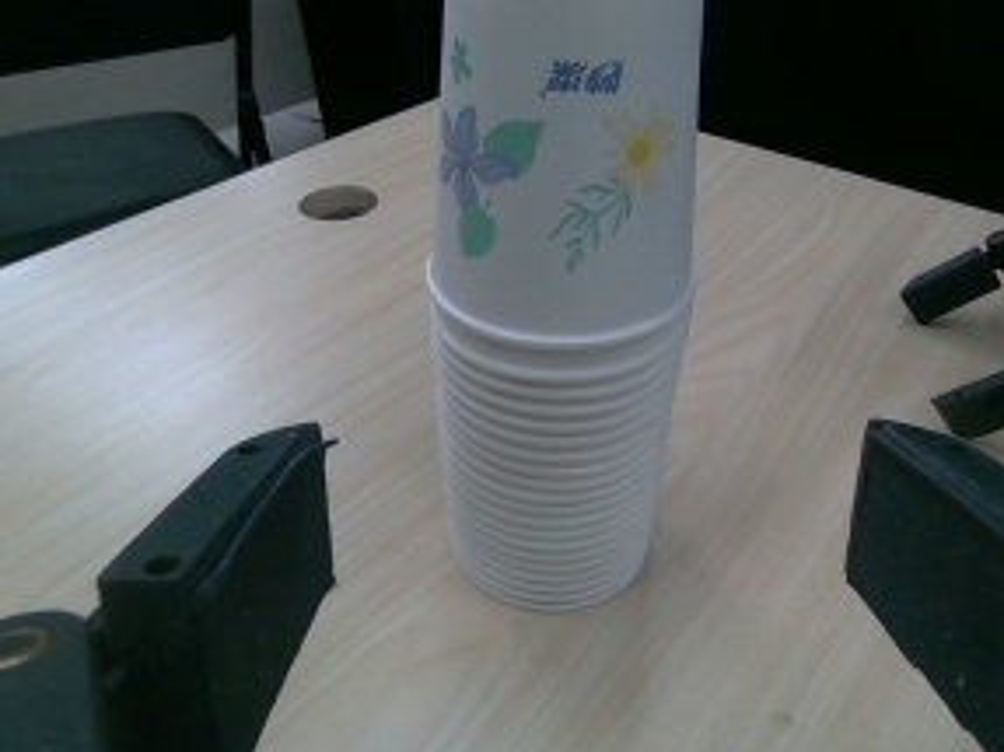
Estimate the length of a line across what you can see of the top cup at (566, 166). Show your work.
True size ≈ 5.8 cm
Edges: (442, 162), (694, 172)
Apparent size = √((694 - 442)² + (172 - 162)²) = 252 px
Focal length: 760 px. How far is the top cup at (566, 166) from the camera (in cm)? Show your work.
Depth = focal length · true size / apparent size = 760 · 5.8 / 252 = 17.5 cm
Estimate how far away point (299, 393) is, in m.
0.339
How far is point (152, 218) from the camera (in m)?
0.464
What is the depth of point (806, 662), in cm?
24.0
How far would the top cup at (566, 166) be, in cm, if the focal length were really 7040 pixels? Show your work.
Depth = focal length · true size / apparent size = 7040 · 5.8 / 252 = 162.0 cm
